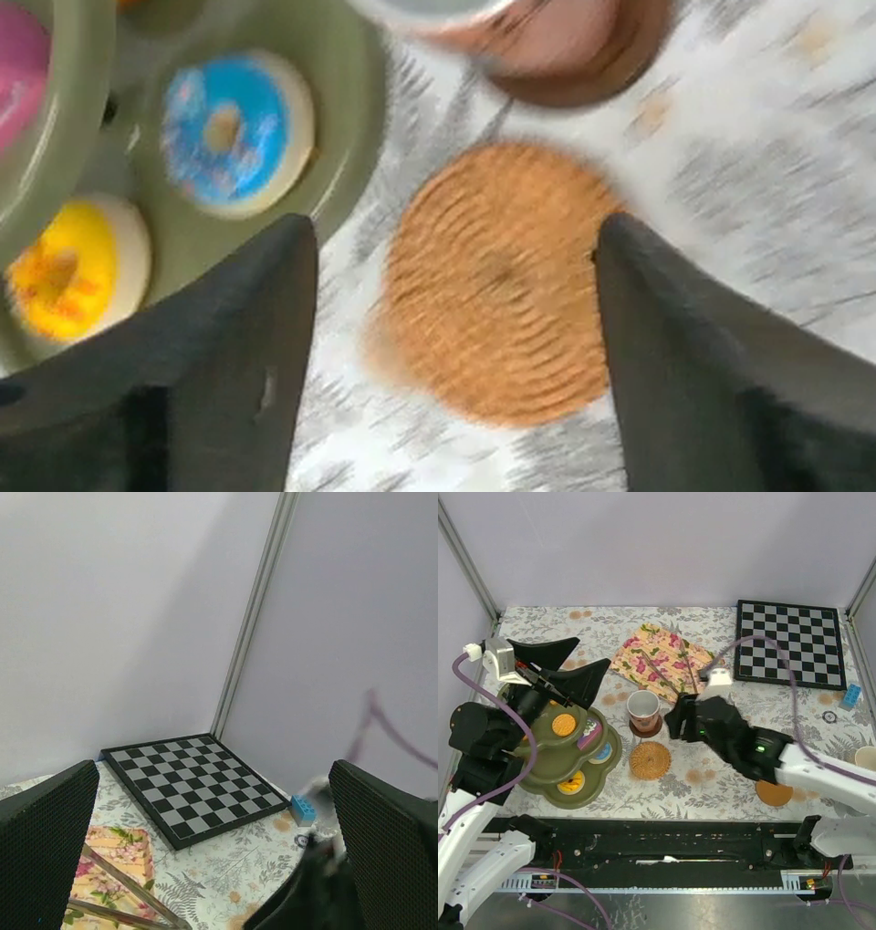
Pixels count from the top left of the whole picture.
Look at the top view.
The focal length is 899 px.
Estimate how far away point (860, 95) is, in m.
0.307
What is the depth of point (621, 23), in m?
0.332
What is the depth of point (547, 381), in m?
0.329
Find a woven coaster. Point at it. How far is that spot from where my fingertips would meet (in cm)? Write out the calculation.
Where the fingertips would meet: pixel (455, 233), depth ≈ 14.9 cm
Woven coaster: pixel (496, 280), depth ≈ 34.4 cm
Forward = object depth - fingertip depth = 34.4 - 14.9 = 19.5 cm
Right of the fingertips ≈ 1.5 cm
Down from the fingertips ≈ 4.2 cm
Straight-line distance = sqrt(forward^2 + right^2 + down^2) = sqrt(19.5^2 + 1.5^2 + 4.2^2) = 20.0 cm
